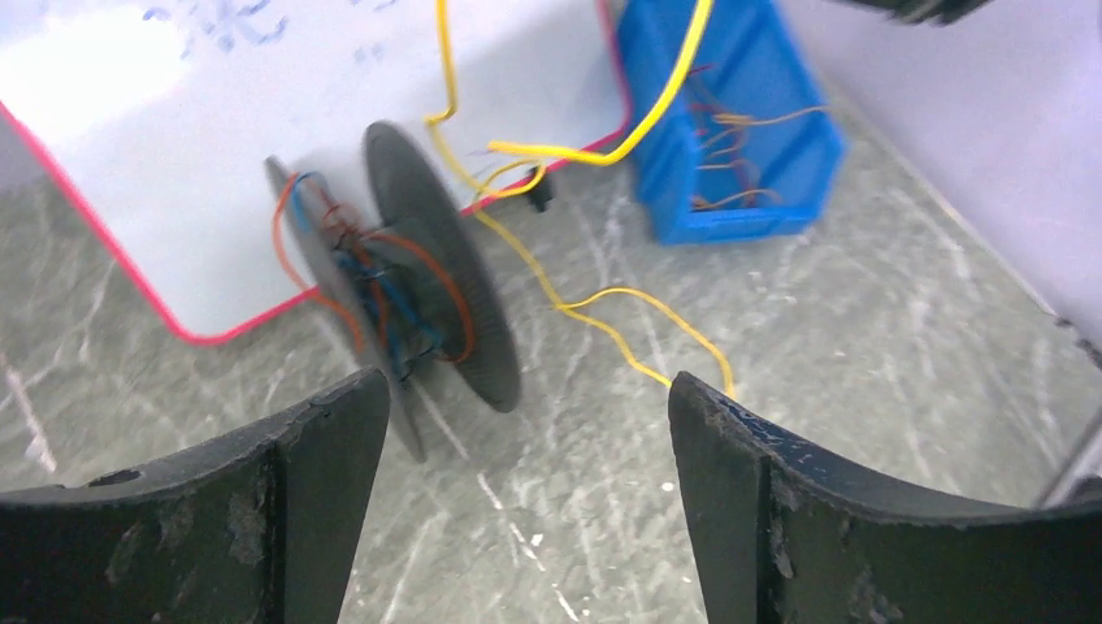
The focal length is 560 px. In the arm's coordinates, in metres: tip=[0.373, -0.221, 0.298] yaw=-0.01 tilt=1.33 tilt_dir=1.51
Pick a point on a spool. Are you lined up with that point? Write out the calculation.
Spool: pixel (435, 306)
Spot straight below the gripper: (462, 505)
Offset right in the picture ≈ -0.031 m
Offset up in the picture ≈ 0.098 m
Picture right, in the arm's axes = (cos(yaw), sin(yaw)) = (cos(-0.01), sin(-0.01)) = (1.000, -0.010)
Picture up, in the arm's axes = (-sin(yaw), cos(yaw)) = (0.010, 1.000)
Move = offset right × picture right + offset up × picture up = -0.031 × (1.000, -0.010) + 0.098 × (0.010, 1.000) = (-0.030, 0.098) m
Goal = tip + move = (0.373, -0.221) + (-0.030, 0.098) = (0.343, -0.123) m
Length of the move = √((-0.030)² + 0.098²) = 0.102 m
Lined up (within 0.02 m)? 0.102 ≥ 0.02, so no
